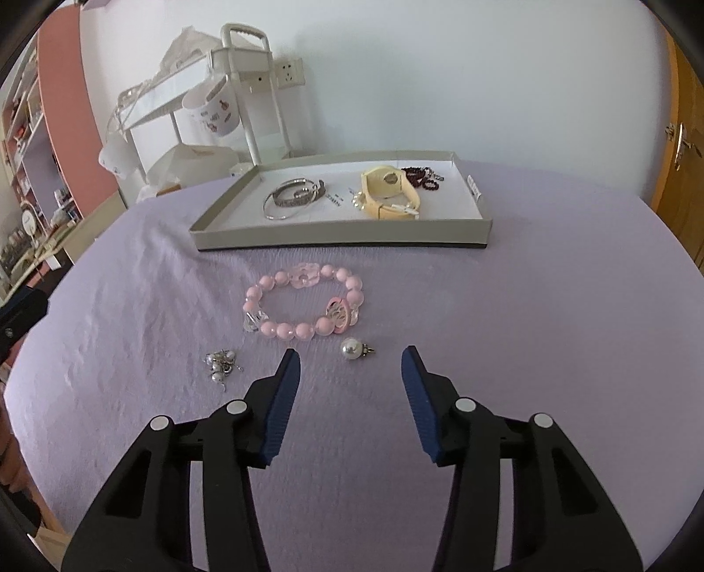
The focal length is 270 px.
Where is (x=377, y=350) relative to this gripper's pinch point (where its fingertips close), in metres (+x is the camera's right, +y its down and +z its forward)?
(0.015, 0.003, 0.031)

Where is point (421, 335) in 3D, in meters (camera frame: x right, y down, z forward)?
(0.044, 0.031, 0.164)

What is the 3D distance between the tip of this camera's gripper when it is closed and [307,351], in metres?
0.047

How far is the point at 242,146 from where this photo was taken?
74.2 centimetres

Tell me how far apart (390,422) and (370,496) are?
0.042 meters

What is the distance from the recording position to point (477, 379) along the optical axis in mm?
137

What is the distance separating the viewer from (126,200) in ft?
3.053

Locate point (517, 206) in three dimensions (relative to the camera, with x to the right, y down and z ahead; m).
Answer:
(0.192, -0.092, 0.260)

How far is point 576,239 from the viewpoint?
211mm

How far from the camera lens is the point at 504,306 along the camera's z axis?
0.170 m

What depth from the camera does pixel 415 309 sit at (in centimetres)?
17.9

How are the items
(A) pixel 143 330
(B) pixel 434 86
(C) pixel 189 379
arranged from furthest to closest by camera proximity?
1. (B) pixel 434 86
2. (A) pixel 143 330
3. (C) pixel 189 379

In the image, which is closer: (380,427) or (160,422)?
(160,422)

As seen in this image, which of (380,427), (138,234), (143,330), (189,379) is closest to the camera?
(380,427)

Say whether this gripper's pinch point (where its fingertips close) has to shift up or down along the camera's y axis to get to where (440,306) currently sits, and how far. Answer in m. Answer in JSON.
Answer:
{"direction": "up", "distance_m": 0.022}

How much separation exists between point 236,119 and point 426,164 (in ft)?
1.205

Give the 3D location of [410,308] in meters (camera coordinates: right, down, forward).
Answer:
(0.040, 0.015, 0.181)

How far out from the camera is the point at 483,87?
0.509 m

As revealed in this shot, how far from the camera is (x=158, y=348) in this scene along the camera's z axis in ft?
0.583

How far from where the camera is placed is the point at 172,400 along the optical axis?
0.145 metres

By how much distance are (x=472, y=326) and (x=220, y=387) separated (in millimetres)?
168

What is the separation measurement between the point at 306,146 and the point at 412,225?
0.660 metres

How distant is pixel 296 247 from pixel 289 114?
0.630 metres

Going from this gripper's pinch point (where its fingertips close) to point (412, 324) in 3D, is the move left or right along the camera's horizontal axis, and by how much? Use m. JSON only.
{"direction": "right", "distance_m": 0.038}

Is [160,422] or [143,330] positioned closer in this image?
[160,422]

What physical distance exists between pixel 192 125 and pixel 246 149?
240mm

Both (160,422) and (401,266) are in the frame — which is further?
(401,266)
